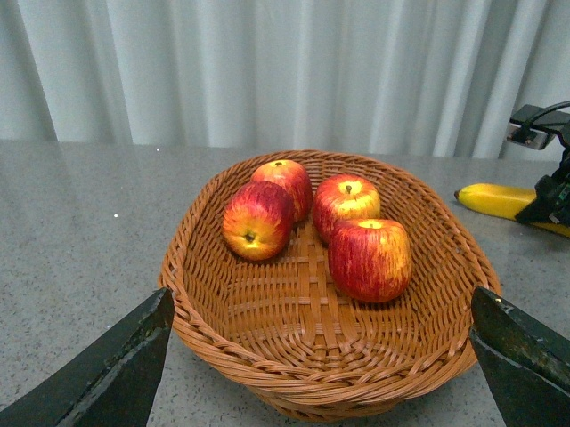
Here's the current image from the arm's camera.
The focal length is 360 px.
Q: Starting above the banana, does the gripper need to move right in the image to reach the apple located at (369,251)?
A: no
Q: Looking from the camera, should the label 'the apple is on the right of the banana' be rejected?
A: yes
